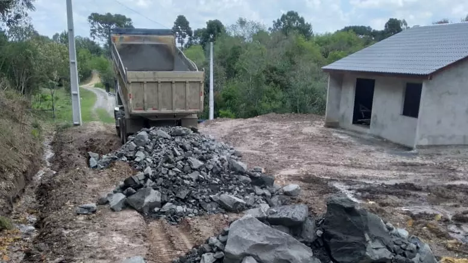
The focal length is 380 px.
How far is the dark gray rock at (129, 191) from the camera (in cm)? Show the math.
Edge pixels: (125, 195), (133, 188)
Actual size ≈ 20.2 cm
Size in pixels = sqrt((133 - 125)^2 + (195 - 188)^2) = 11 px
Distance from the camera = focal length * actual size / size in pixels = 380 * 20.2 / 11 = 697.8 cm
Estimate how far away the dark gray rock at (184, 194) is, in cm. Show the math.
Edge pixels: (178, 198), (188, 189)
Actual size ≈ 26.0 cm
Size in pixels = sqrt((188 - 178)^2 + (198 - 189)^2) = 13 px
Distance from the camera = focal length * actual size / size in pixels = 380 * 26.0 / 13 = 760.0 cm
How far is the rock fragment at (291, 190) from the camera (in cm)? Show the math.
Edge pixels: (282, 189), (300, 189)
Actual size ≈ 38.5 cm
Size in pixels = 300 - 282 = 18 px
Distance from the camera = focal length * actual size / size in pixels = 380 * 38.5 / 18 = 812.8 cm
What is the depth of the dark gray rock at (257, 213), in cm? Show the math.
Edge pixels: (245, 211), (266, 218)
Actual size ≈ 34.4 cm
Size in pixels = sqrt((266 - 245)^2 + (218 - 211)^2) = 22 px
Distance from the camera = focal length * actual size / size in pixels = 380 * 34.4 / 22 = 594.2 cm
